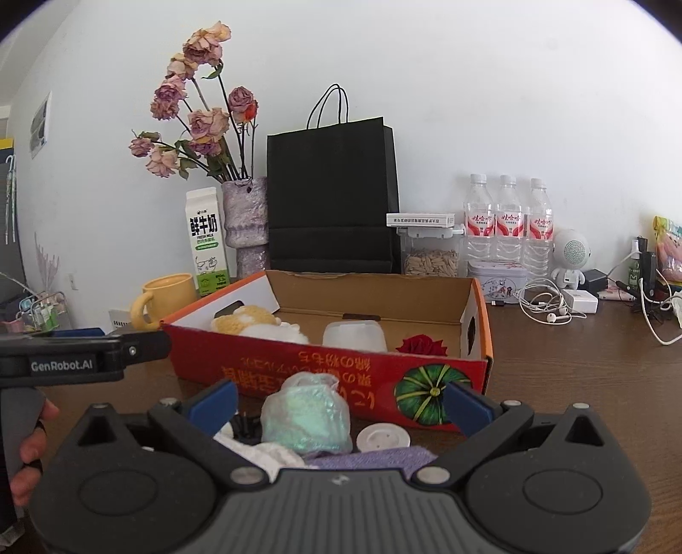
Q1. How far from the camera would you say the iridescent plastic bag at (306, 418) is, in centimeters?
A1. About 18.5 cm.

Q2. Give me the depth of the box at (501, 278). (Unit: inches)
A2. Roughly 19.2 in from the viewpoint.

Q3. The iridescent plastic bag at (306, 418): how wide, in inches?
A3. Around 2.3 in across.

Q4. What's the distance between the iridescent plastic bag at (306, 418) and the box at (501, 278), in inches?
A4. About 17.1 in apart.

